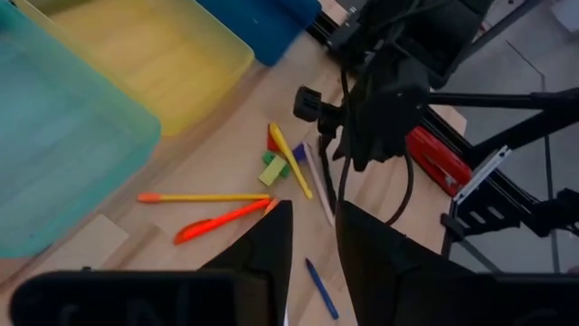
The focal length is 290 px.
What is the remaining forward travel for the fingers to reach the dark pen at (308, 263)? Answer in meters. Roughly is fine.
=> 0.25 m or so.
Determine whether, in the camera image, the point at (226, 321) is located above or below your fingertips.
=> The point at (226, 321) appears below the fingertips in the camera image.
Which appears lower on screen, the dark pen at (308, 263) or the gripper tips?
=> In the 2D image, the dark pen at (308, 263) appears lower than the gripper tips.
